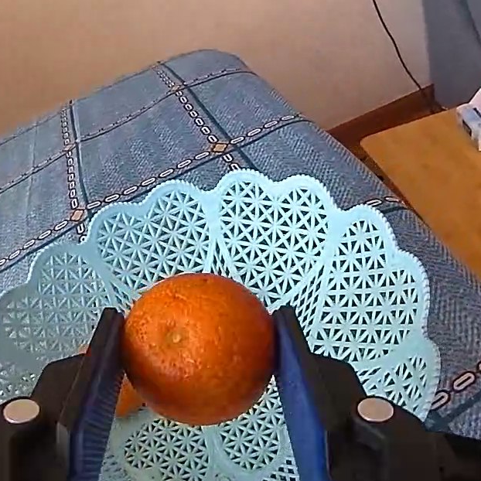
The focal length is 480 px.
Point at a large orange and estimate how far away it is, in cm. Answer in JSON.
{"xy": [198, 347], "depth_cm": 10.0}
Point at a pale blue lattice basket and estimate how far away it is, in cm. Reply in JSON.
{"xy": [365, 276], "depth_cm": 19.7}
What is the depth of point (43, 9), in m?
1.062
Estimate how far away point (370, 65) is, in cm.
139.3
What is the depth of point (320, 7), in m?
1.252
